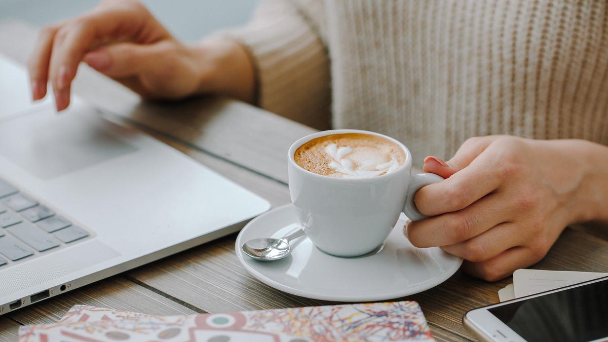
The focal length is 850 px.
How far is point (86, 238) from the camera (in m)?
0.618
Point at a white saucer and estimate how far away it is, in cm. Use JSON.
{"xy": [345, 271], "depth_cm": 58.0}
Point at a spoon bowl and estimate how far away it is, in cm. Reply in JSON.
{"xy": [270, 247], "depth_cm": 59.7}
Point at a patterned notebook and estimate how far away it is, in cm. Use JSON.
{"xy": [240, 326], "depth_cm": 50.0}
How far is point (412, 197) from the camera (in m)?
0.586
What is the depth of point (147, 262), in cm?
60.8
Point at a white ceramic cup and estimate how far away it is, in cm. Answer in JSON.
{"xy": [353, 202], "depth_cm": 56.0}
